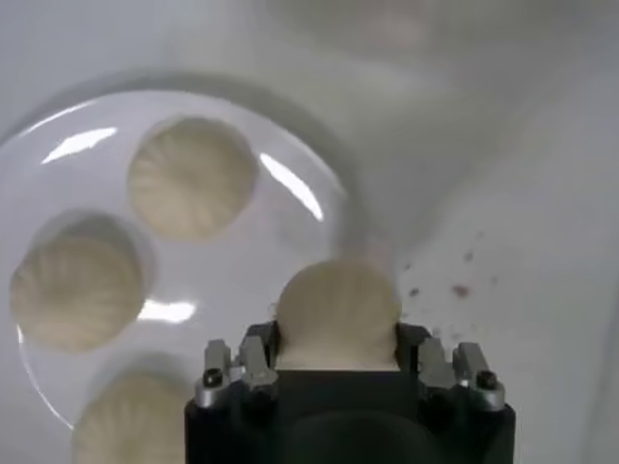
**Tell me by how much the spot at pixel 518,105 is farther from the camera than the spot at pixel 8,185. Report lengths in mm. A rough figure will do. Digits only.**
64

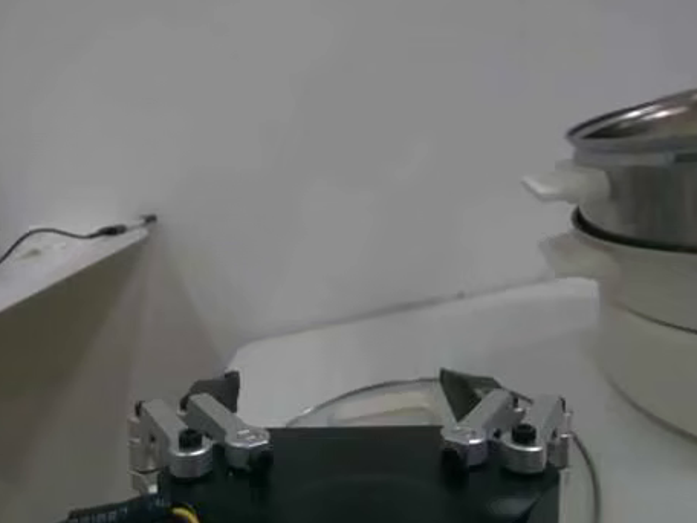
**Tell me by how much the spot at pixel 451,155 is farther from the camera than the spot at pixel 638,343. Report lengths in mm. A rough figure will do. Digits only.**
304

